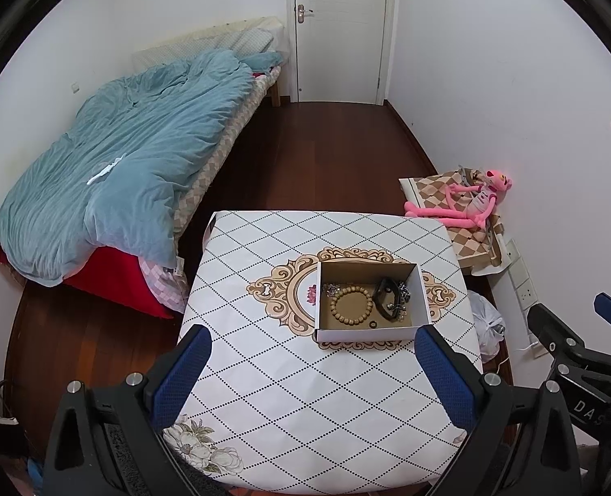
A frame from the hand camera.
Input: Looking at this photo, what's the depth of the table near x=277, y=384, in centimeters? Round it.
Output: It's about 36 cm away.
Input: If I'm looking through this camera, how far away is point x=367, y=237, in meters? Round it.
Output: The depth is 0.54 m.
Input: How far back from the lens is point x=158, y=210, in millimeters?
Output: I'd say 485 mm.
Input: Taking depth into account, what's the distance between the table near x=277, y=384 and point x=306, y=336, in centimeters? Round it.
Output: Just about 10 cm.
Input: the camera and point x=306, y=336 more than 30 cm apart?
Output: Yes.
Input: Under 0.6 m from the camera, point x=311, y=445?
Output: Yes.
